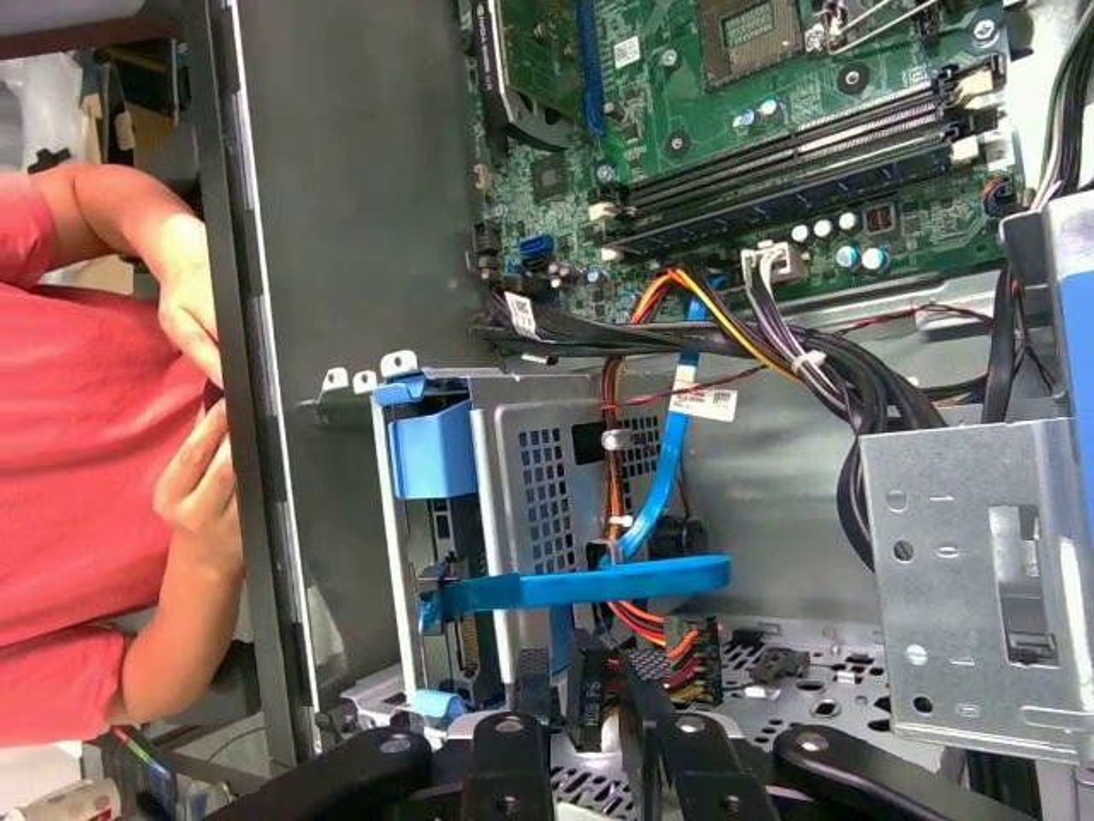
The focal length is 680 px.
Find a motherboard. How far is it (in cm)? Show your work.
Position in the image: (655, 132)
Opposite edges: (476, 160), (1019, 160)
Apparent span = 1019 - 476 = 543 px
Actual span ≈ 25.5 cm
Depth = focal length × actual span / apparent span = 680 × 25.5 / 543 = 31.9 cm
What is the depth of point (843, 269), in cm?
26.7
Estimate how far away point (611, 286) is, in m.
0.331
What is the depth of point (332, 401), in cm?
25.6
